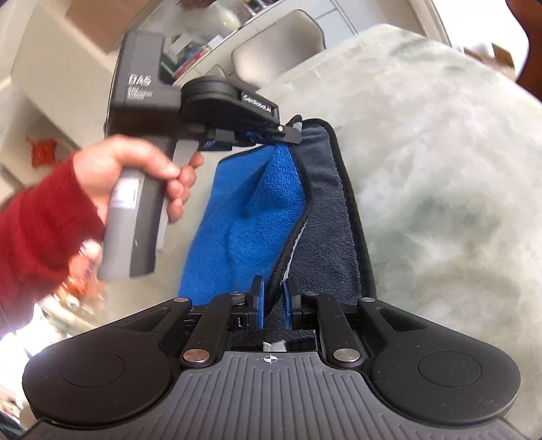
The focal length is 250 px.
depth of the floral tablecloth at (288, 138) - not visible
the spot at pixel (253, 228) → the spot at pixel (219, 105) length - 11.8 cm
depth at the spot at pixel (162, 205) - 17.2 cm
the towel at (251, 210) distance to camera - 25.0 cm
